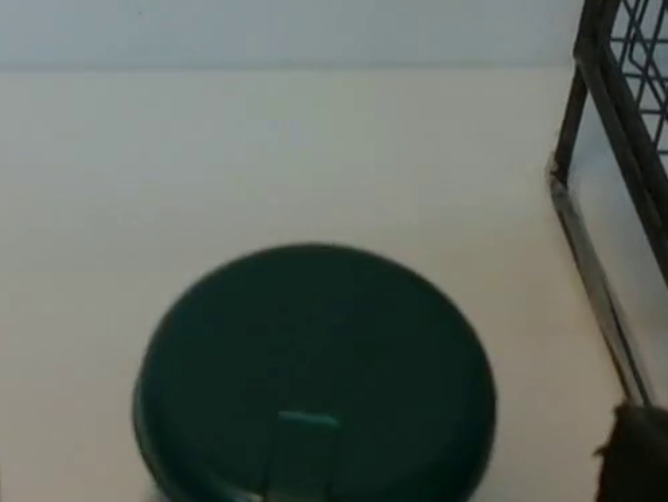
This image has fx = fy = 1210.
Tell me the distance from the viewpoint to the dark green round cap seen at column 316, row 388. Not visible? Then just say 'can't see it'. 12.3 cm
